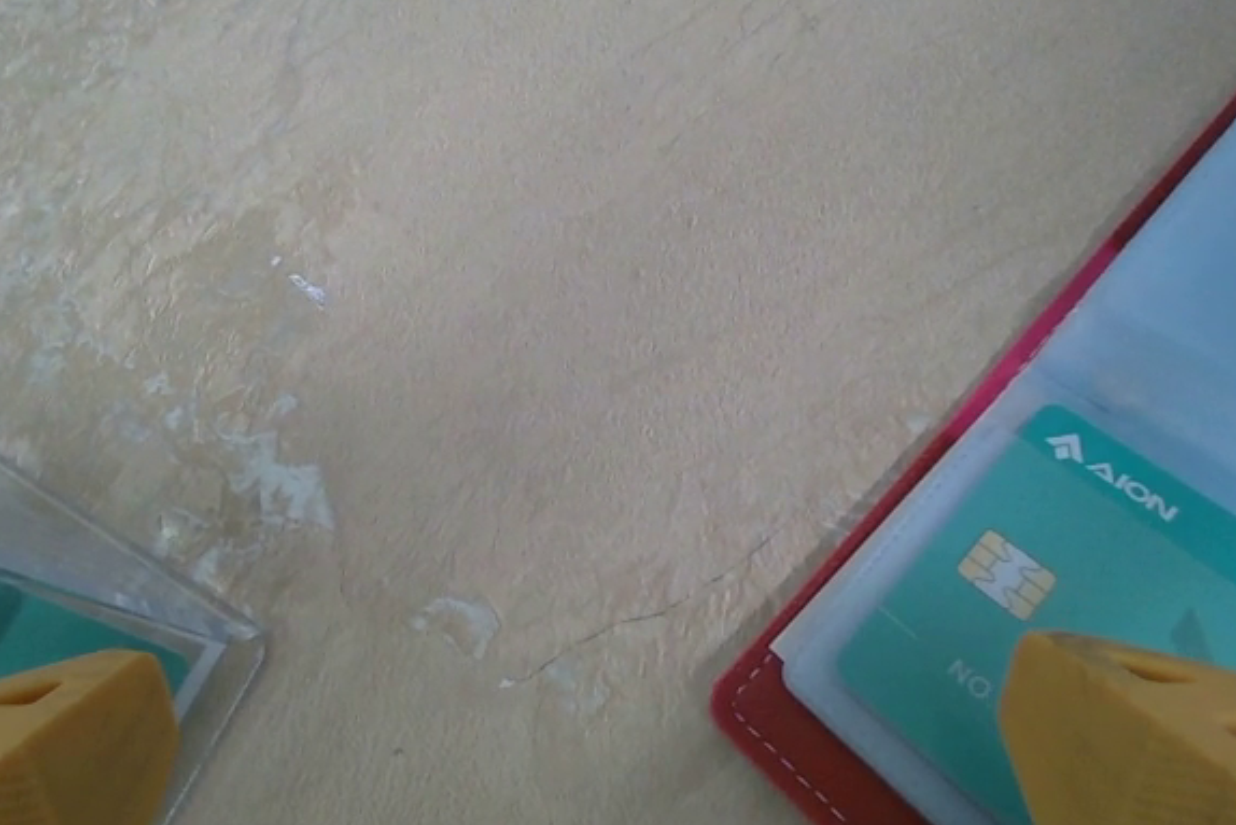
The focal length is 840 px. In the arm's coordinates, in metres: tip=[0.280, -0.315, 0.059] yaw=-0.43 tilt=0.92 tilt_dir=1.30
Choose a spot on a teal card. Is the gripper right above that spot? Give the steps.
Teal card: at (1075, 537)
Spot straight below the gripper: (632, 705)
Offset right in the image ≈ 0.065 m
Offset up in the image ≈ 0.021 m
Image right, in the arm's axes = (cos(yaw), sin(yaw)) = (cos(-0.43), sin(-0.43)) = (0.909, -0.417)
Image up, in the arm's axes = (-sin(yaw), cos(yaw)) = (0.417, 0.909)
Move = offset right × image right + offset up × image up = 0.065 × (0.909, -0.417) + 0.021 × (0.417, 0.909) = (0.068, -0.008) m
Target = tip + move = (0.280, -0.315) + (0.068, -0.008) = (0.348, -0.323) m
Length of the move = √(0.068² + (-0.008)²) = 0.068 m
Lined up (within 0.02 m)? 0.068 ≥ 0.02, so no
